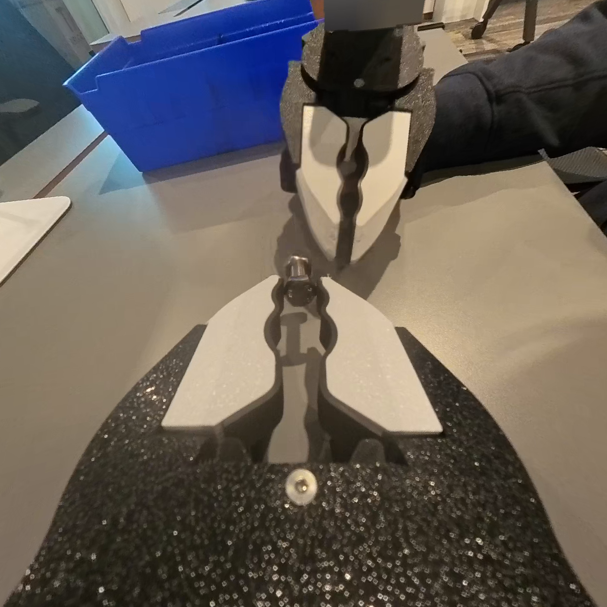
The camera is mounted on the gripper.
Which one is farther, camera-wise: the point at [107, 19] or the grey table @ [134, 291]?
the point at [107, 19]
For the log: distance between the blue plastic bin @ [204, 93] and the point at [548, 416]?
0.393 m
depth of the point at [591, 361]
0.148 m
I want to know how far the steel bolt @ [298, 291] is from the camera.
0.140 m
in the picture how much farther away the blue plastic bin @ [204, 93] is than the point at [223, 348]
0.200 m
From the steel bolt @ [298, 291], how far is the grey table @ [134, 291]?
0.169 m
